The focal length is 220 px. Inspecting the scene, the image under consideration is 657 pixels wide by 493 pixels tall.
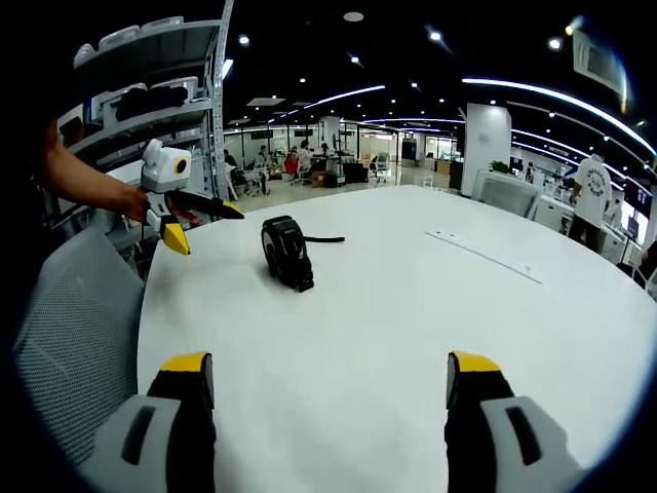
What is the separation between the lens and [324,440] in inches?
4.61

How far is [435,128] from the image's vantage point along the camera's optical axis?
16.603ft

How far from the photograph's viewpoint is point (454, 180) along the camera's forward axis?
483.0 cm

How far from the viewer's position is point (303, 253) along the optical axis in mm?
284

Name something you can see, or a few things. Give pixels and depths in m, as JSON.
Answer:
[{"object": "tape measure", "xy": [286, 253], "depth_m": 0.272}]

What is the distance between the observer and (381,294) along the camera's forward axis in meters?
0.276

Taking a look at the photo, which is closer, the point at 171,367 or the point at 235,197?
the point at 171,367

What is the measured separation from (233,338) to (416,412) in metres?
0.193

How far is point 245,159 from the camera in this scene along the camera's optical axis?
5.402 meters

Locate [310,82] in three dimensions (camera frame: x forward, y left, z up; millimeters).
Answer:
(3825, 506, 3933)

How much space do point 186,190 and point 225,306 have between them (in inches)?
7.97

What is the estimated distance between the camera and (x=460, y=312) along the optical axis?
9.16 inches

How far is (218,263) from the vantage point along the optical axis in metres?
0.352

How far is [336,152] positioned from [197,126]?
4475 millimetres

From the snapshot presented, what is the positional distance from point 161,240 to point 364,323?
0.570m

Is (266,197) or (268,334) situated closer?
(268,334)

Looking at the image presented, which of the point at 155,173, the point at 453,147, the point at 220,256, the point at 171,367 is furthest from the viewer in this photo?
the point at 453,147

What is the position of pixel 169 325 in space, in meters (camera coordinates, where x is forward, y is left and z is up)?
(0.211, 0.208, -0.090)
